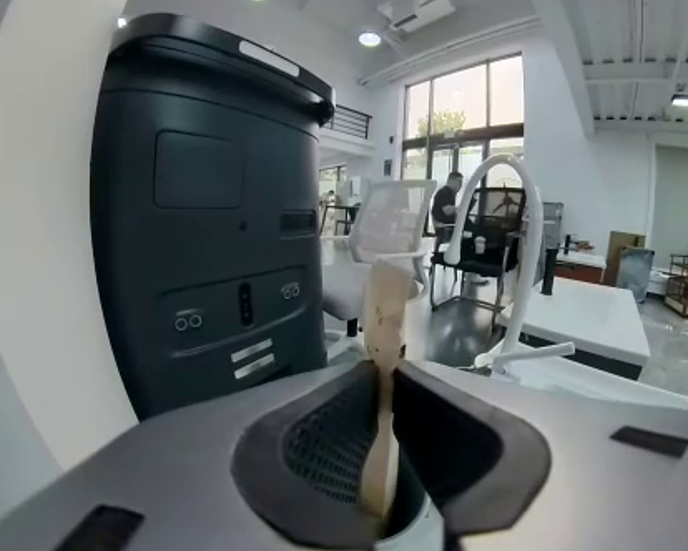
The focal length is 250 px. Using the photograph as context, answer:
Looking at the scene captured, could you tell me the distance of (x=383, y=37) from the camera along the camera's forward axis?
4.229 meters

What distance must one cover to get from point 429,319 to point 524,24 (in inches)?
207.55

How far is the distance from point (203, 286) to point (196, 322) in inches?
2.53

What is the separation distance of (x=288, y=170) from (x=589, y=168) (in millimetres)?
4787

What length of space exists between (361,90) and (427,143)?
260.3cm

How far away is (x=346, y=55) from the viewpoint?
5.069 meters

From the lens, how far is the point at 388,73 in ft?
16.676

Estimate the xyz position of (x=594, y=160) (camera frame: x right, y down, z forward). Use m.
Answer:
(3.967, -1.750, 2.547)

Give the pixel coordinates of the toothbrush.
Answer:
(386, 301)

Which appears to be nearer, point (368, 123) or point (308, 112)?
point (308, 112)

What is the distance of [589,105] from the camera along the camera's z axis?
1791mm

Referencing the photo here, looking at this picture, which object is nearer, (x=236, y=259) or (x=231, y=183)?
(x=231, y=183)

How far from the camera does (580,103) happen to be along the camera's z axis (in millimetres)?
1821

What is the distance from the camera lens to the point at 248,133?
408 millimetres

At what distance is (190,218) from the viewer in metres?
0.376

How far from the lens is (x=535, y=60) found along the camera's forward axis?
2695mm

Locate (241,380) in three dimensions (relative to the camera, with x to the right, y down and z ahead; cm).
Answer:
(-21.2, 21.9, 50.3)

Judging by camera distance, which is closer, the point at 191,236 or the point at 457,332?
the point at 191,236
